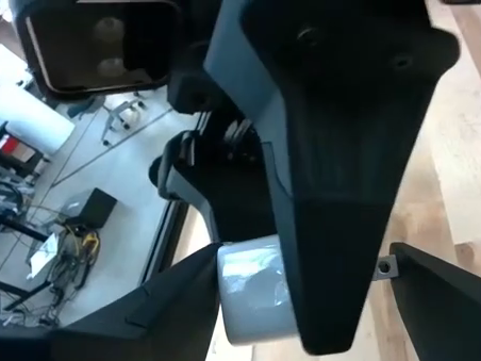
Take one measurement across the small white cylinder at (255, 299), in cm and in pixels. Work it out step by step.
Physical size ~ 2.6 cm
Endpoints: (244, 242), (263, 340)
Size in pixels = sqrt((263 - 244)**2 + (340 - 242)**2) = 100 px
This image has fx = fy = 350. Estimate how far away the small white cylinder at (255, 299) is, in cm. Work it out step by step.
Distance = focal length * physical size / size in pixels = 350 * 2.6 / 100 = 9.1 cm
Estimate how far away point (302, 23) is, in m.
0.070
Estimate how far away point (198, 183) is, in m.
0.141
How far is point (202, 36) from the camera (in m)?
0.114
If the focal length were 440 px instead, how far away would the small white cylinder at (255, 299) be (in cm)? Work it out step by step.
Distance = focal length * physical size / size in pixels = 440 * 2.6 / 100 = 11.4 cm
